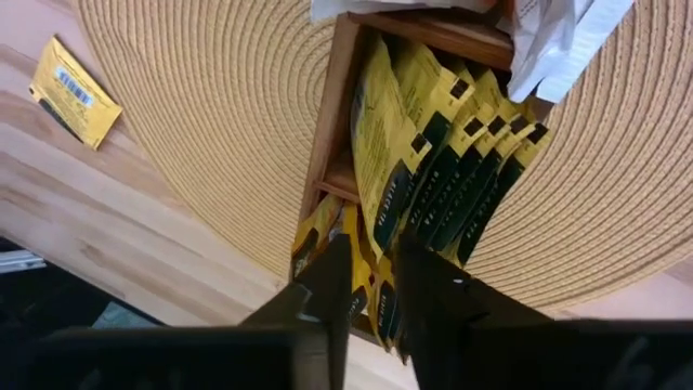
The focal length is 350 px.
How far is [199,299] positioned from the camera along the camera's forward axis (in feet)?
1.273

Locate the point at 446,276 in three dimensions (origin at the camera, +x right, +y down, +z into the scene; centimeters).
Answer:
(2.2, 1.8, 7.6)

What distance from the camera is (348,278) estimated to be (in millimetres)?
87

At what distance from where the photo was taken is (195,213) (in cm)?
29.8

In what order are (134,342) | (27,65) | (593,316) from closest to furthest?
(134,342) < (593,316) < (27,65)

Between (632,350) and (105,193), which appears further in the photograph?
(105,193)

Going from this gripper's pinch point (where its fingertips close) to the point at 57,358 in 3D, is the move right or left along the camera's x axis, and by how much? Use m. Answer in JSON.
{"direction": "left", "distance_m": 0.039}

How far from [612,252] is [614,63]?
4.14 inches

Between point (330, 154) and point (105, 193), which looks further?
point (105, 193)

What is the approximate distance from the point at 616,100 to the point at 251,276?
293 mm

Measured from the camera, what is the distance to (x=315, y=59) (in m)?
0.185

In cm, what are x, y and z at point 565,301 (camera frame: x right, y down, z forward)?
(13.9, 6.8, 22.0)

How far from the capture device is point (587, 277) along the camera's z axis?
205 mm

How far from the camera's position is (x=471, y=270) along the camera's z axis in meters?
0.231

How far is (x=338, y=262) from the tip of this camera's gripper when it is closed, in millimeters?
28

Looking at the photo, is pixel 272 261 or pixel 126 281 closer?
pixel 272 261

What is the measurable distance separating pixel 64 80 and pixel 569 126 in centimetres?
31.8

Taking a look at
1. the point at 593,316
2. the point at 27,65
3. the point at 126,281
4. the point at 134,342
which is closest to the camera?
the point at 134,342

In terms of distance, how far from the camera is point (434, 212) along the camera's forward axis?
11.9cm

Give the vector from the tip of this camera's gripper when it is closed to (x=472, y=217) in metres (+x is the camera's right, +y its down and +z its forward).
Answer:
(0.030, -0.011, 0.002)

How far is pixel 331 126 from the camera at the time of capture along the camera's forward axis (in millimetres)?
147

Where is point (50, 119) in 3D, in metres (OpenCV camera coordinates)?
(-0.246, -0.061, 0.293)

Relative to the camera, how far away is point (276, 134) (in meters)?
0.222

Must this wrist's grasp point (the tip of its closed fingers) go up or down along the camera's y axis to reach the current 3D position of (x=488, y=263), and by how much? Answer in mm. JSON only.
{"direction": "down", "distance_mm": 26}

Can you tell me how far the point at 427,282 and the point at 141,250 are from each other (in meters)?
0.376

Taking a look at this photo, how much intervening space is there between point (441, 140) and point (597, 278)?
0.168m

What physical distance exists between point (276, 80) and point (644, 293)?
241mm
